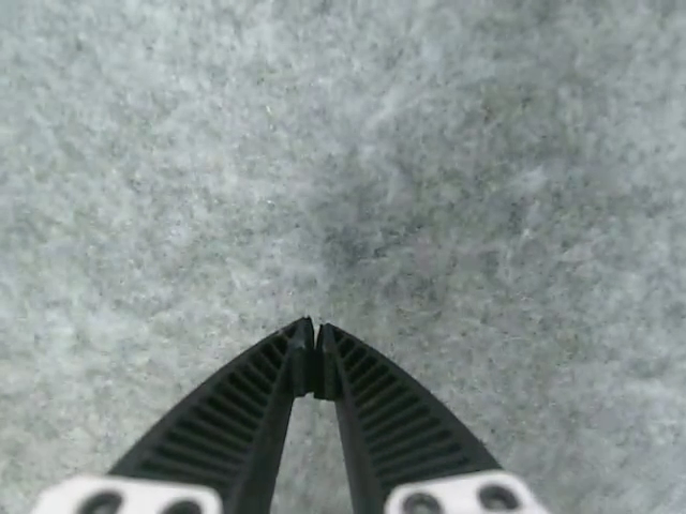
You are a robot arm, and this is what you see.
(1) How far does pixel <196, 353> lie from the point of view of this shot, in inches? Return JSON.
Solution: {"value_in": 5.6}
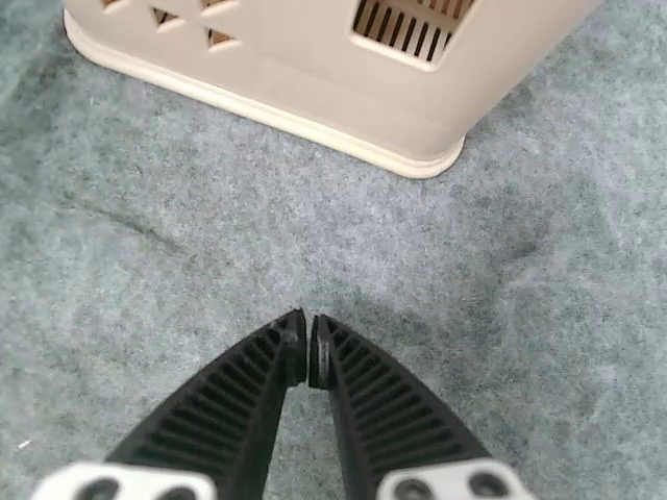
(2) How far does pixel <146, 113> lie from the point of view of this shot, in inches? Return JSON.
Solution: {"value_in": 6.4}
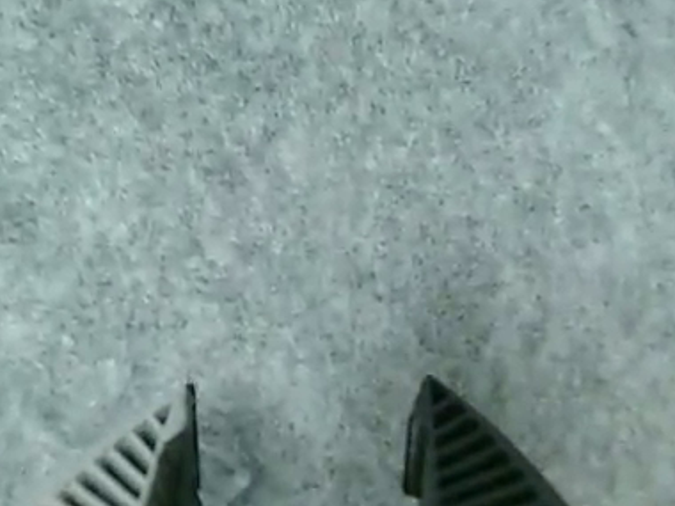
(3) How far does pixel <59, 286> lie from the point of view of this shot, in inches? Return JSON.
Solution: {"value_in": 5.5}
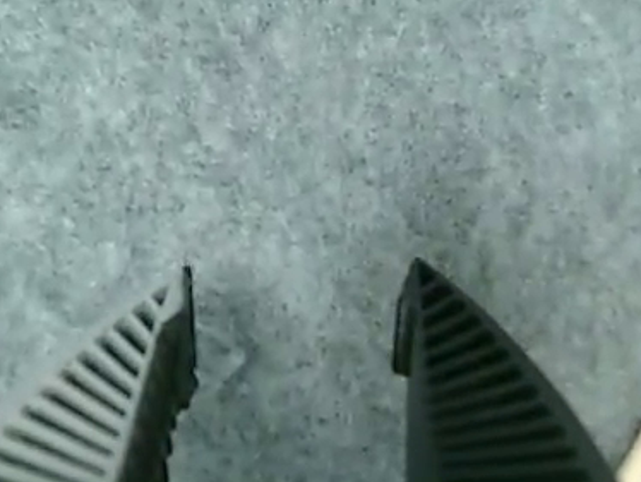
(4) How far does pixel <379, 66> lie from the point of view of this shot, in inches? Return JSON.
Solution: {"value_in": 6.3}
